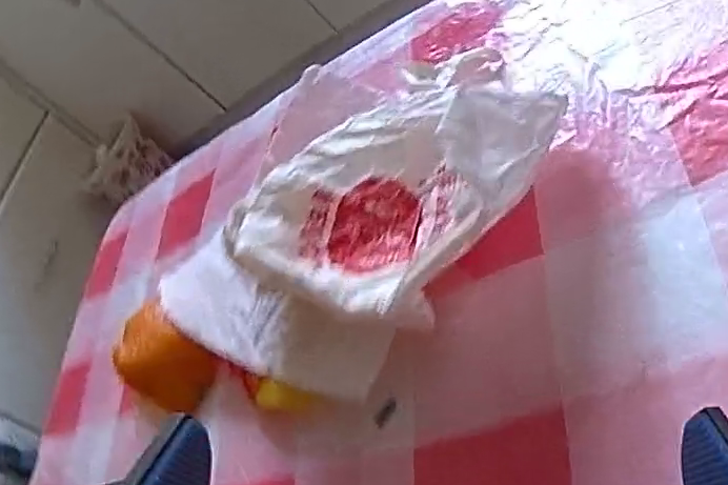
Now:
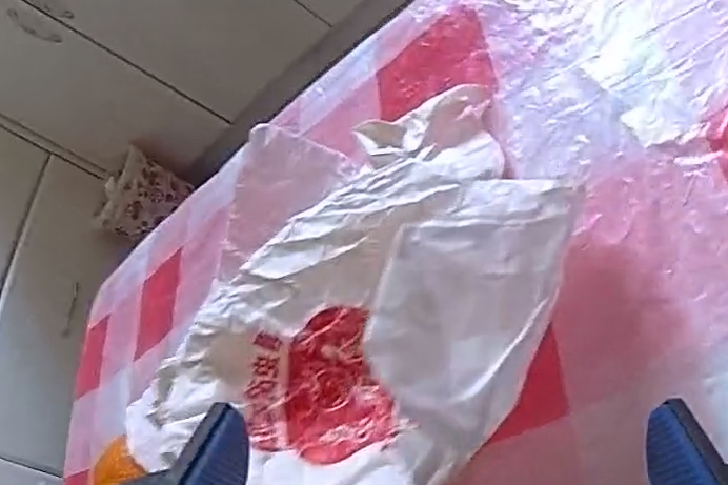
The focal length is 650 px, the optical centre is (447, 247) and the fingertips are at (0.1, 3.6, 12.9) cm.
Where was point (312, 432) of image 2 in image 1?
[351, 259]
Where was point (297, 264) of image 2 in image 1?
[351, 146]
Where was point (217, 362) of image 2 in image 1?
[281, 207]
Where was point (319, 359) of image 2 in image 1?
[361, 212]
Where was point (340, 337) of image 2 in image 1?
[379, 198]
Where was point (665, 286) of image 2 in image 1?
[615, 172]
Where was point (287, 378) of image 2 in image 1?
[334, 223]
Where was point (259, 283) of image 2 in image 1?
[319, 157]
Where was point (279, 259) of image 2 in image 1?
[337, 142]
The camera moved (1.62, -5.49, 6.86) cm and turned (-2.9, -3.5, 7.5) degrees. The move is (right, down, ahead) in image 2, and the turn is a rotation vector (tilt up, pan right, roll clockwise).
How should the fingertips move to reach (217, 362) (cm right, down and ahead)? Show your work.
Same point in image 1: (281, 207)
Lens distortion: small
Without the rotation = (281, 207) rotated by (2.9, 3.5, -7.5) degrees = (316, 194)
Parallax in y = 194 − 362 = -168 px
Pixels from centre = 194 − 247 = -53 px
Depth = (focal length × move down − pixels from centre × move ahead) ÷ parallax = (650 × (-5.49) − (-53) × 6.86) ÷ (-168) = (-3568.5 − (-363.58)) ÷ (-168) = -3204.92 ÷ (-168) = 19.1 cm
Right of the camera ≈ -7.2 cm
Down from the camera ≈ 3.6 cm
From the fingertips = (right, down, depth) − fingertips = (-7.2, 3.6, 19.1) − (0.1, 3.6, 12.9) = (-7.3, 0.0, 6.2) cm
Between the fingers? no
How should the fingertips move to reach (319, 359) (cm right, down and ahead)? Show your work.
Same point in image 1: (361, 212)
Lens distortion: small
Without the rotation = (361, 212) rotated by (2.9, 3.5, -7.5) degrees = (395, 188)
Parallax in y = 188 − 359 = -171 px
Pixels from centre = 188 − 247 = -59 px
Depth = (focal length × move down − pixels from centre × move ahead) ÷ parallax = (650 × (-5.49) − (-59) × 6.86) ÷ (-171) = (-3568.5 − (-404.74)) ÷ (-171) = -3163.76 ÷ (-171) = 18.5 cm
Right of the camera = (x − centre x) × depth ÷ focal length = (319 − 447) × 18.5 ÷ 650 = -3.6 cm
Down from the camera = (y − centre y) × depth ÷ focal length = (359 − 247) × 18.5 ÷ 650 = 3.2 cm
From the fingertips = (right, down, depth) − fingertips = (-3.6, 3.2, 18.5) − (0.1, 3.6, 12.9) = (-3.7, -0.4, 5.6) cm
Between the fingers? no
